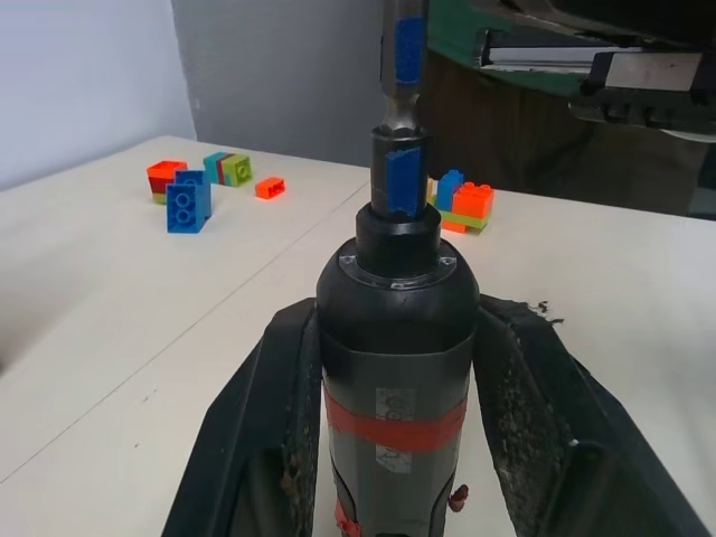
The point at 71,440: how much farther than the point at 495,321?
It's 14.9 cm farther away.
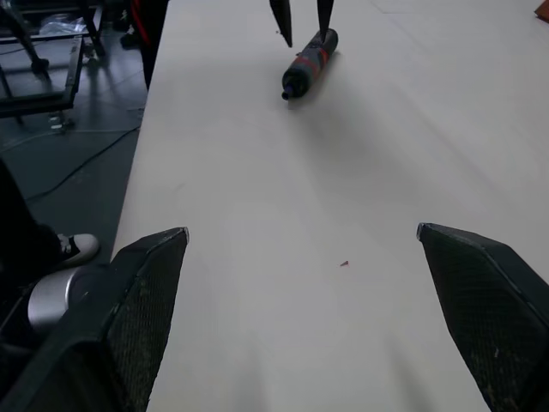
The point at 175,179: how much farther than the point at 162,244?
It's 21.2 cm farther away.
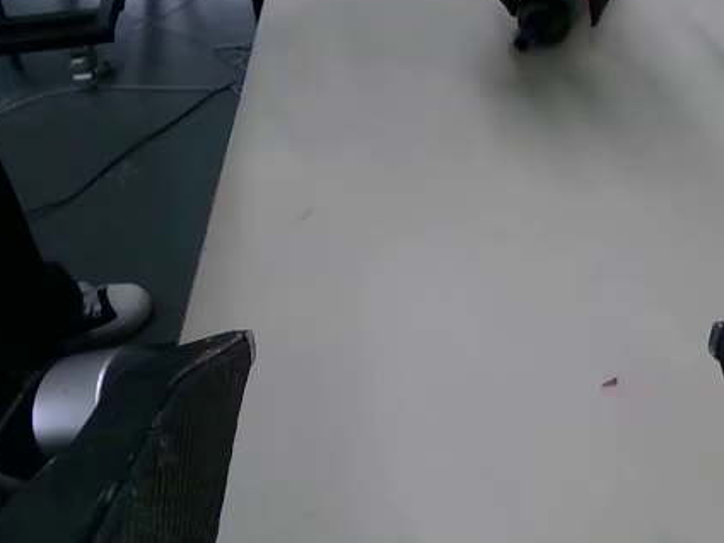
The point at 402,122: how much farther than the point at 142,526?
It's 28.2 cm farther away.
